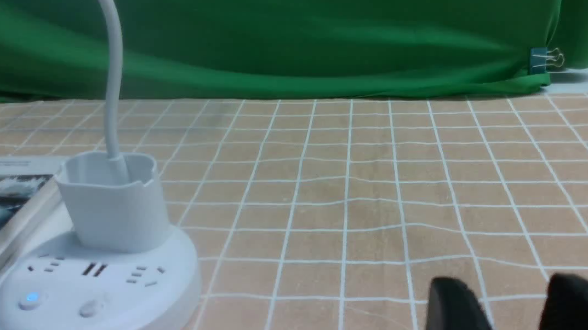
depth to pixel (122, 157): 363 millimeters
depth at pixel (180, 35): 674 millimeters
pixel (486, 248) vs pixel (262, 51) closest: Pixel (486, 248)
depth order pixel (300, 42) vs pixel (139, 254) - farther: Pixel (300, 42)
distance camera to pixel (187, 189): 496 millimeters
